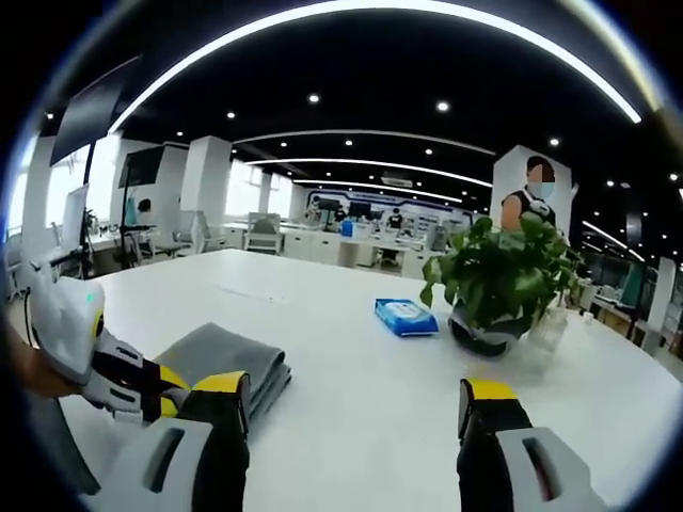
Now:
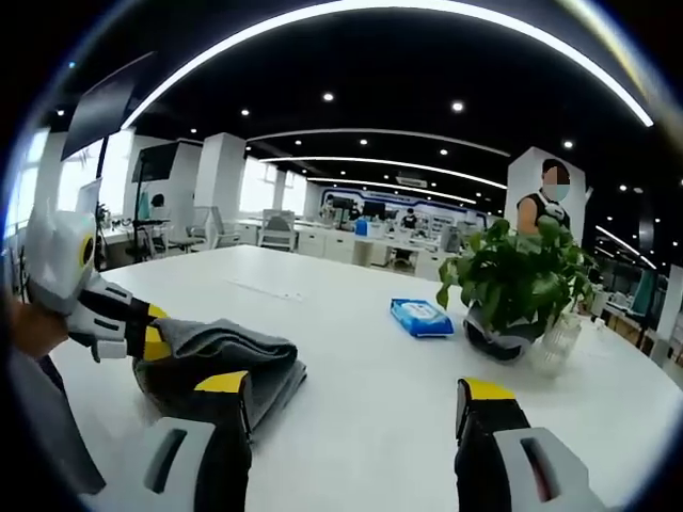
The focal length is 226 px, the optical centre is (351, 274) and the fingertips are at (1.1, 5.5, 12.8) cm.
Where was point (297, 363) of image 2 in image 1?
[282, 366]
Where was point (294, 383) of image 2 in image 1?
[278, 385]
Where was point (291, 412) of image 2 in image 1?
[278, 413]
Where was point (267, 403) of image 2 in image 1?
[253, 404]
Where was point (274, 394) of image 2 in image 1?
[259, 395]
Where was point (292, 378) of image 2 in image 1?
[277, 380]
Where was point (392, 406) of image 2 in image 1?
[377, 406]
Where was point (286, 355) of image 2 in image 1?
[273, 359]
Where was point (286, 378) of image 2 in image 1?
[271, 380]
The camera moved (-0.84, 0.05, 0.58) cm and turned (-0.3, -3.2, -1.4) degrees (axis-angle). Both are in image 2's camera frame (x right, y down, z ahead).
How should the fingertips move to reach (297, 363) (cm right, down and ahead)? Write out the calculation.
In image 1: (282, 366)
Lens distortion: small
Without the rotation = (282, 366) rotated by (0.3, 3.2, 1.4) degrees = (294, 362)
Parallax in x = 294 - 297 = -3 px, too small to triangulate
Depth ≈ 29.9 cm
Right of the camera ≈ -7.8 cm
Down from the camera ≈ 12.7 cm
From the fingertips = (right, down, depth) - fingertips = (-7.8, 12.7, 29.9) - (1.1, 5.5, 12.8) = (-8.9, 7.2, 17.1) cm
Between the fingers? no
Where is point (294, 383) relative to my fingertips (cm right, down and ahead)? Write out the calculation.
In image 1: (278, 385)
Lens distortion: too large to triangulate
Depth ≈ 27.5 cm
Right of the camera ≈ -7.8 cm
Down from the camera ≈ 14.8 cm
From the fingertips = (right, down, depth) - fingertips = (-7.8, 14.8, 27.5) - (1.1, 5.5, 12.8) = (-8.9, 9.3, 14.7) cm
Between the fingers? no
